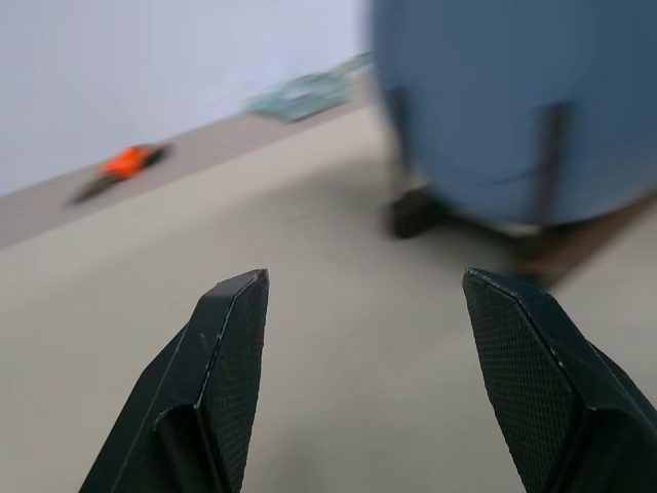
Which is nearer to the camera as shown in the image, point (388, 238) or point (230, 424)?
point (230, 424)

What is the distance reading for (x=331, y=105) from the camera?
0.59 metres

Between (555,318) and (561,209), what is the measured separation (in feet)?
0.48

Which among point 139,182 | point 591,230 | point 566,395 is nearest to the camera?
point 566,395

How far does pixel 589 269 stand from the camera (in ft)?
0.73

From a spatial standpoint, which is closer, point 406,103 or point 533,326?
point 533,326

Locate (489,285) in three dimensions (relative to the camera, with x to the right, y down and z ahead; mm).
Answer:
(35, 8, 89)

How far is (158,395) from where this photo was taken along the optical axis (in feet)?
0.20

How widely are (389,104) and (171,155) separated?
37.8 cm

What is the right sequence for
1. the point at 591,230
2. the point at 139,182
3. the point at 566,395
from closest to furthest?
the point at 566,395 < the point at 591,230 < the point at 139,182

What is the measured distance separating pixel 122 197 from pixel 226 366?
1.396 feet

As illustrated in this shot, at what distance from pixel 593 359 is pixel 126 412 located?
0.240ft

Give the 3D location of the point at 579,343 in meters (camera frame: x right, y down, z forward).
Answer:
(0.042, 0.016, 0.067)

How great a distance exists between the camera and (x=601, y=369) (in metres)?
0.06

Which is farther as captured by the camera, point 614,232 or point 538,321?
point 614,232

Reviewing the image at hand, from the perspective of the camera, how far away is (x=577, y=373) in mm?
62

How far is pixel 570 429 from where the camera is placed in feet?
0.20

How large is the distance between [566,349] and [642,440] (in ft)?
0.05

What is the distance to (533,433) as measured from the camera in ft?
0.23

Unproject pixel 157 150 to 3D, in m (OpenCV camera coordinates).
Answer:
(-0.226, -0.131, 0.534)

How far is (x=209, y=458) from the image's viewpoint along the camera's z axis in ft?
0.20

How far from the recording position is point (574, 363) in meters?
0.06
